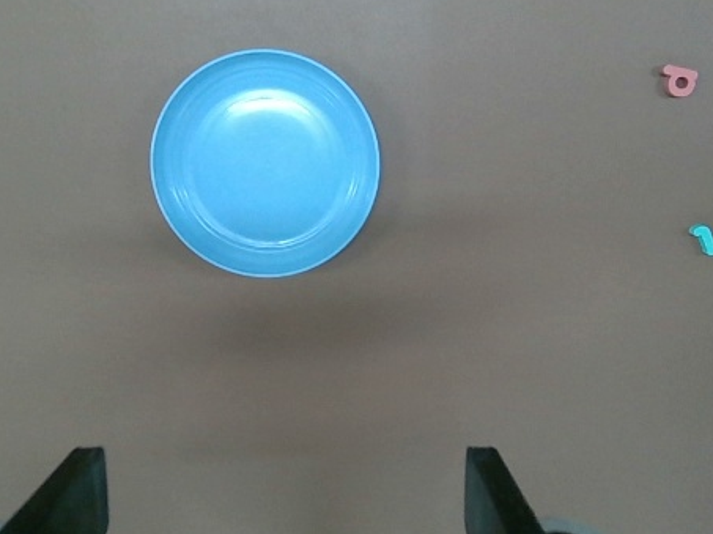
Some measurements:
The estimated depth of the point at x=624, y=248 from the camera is 589 mm.
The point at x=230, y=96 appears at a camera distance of 519 mm.
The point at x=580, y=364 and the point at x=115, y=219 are 467 mm apart.
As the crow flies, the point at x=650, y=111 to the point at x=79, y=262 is 542 mm.
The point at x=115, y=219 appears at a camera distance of 547 mm.
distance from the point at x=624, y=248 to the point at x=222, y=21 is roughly 424 mm
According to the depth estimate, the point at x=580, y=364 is 618 mm from the camera.
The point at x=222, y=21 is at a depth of 509 mm.
